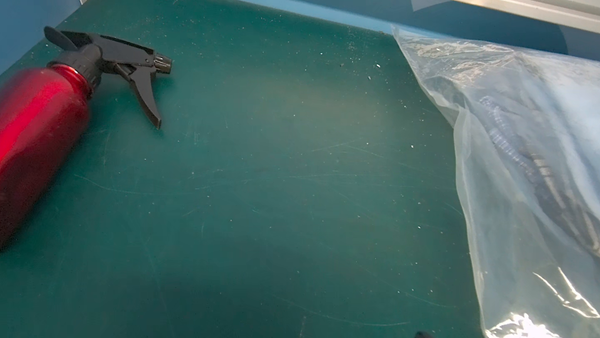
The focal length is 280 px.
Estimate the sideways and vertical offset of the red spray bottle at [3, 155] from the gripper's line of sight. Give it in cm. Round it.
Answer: left by 14 centimeters, up by 2 centimeters
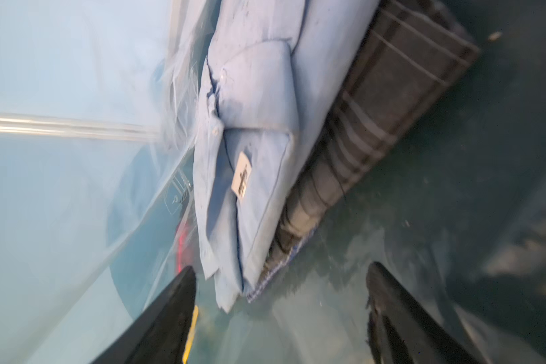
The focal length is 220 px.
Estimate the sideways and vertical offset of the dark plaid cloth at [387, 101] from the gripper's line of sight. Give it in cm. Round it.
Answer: right by 4 centimeters, up by 7 centimeters
